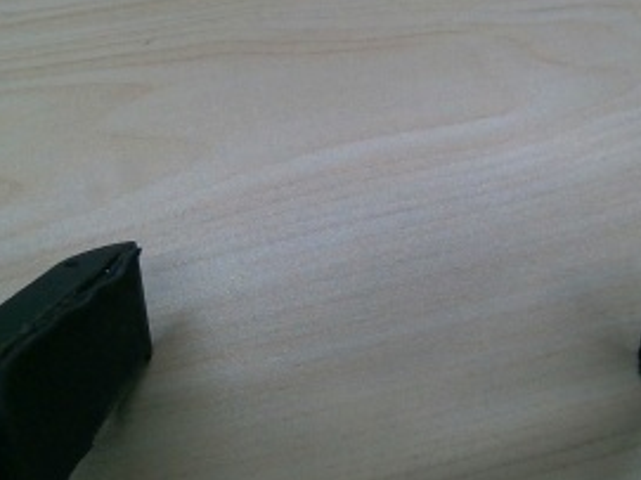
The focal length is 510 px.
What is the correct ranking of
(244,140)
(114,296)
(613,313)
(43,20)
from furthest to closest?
(43,20), (244,140), (613,313), (114,296)

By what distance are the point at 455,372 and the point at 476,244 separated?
0.027m

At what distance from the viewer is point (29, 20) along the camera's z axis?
5.52 inches

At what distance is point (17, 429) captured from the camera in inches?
2.34

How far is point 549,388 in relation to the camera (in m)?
0.092

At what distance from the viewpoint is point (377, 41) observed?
132 mm

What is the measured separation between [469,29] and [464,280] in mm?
72

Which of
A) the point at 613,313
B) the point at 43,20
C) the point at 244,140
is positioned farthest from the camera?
the point at 43,20

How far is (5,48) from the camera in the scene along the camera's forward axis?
0.136m

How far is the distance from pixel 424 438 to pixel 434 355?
0.59 inches

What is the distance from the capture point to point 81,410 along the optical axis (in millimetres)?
70

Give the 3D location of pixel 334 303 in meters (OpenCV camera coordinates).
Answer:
(0.003, 0.013, 0.102)

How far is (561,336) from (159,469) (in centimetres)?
7.8

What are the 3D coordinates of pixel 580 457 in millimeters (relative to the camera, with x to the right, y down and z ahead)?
(46, 38, 87)

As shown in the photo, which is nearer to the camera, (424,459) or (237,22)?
(424,459)

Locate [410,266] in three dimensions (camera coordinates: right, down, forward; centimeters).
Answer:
(1.8, 0.5, 10.4)

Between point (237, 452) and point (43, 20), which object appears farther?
point (43, 20)

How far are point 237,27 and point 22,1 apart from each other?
0.061m

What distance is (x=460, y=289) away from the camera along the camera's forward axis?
102 millimetres

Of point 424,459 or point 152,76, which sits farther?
point 152,76

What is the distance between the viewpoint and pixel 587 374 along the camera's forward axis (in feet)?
0.306

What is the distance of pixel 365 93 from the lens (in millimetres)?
125

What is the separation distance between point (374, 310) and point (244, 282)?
27 millimetres
